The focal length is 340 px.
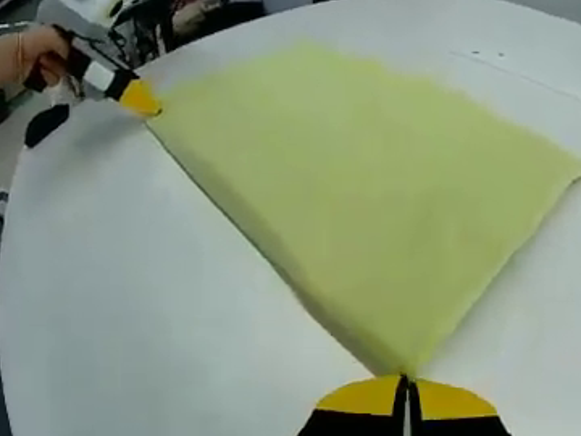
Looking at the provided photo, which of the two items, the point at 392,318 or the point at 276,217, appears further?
the point at 276,217

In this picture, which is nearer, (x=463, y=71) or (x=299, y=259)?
(x=299, y=259)

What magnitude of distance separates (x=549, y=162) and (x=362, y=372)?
188 millimetres

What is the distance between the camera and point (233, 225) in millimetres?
200

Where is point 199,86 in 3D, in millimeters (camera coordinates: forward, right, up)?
(385, -120, 154)

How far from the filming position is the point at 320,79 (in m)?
0.326

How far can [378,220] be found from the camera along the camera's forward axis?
0.174 metres

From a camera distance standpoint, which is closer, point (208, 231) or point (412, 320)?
point (412, 320)

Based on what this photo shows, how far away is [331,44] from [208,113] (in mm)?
214

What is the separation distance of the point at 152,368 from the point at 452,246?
0.525 ft

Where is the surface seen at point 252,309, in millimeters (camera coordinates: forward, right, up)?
(158, -19, -42)

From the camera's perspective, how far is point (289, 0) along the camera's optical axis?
1.994 metres

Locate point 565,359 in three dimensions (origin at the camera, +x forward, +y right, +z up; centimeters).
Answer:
(10.1, 11.2, -6.3)

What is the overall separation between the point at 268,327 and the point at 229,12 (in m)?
2.872

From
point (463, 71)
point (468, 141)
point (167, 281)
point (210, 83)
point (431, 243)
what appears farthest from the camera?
point (210, 83)

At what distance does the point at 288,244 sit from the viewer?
0.585 ft

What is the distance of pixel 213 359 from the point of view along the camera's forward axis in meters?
0.144

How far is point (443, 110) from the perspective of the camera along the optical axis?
0.804 feet

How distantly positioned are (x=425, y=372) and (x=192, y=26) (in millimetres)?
3378

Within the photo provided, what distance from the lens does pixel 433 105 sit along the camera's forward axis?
0.832ft

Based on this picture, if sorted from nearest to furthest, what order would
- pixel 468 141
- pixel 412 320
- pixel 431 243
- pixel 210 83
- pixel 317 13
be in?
pixel 412 320 < pixel 431 243 < pixel 468 141 < pixel 210 83 < pixel 317 13

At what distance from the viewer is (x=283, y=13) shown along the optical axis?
65.1cm

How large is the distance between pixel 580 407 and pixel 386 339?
9.0 cm
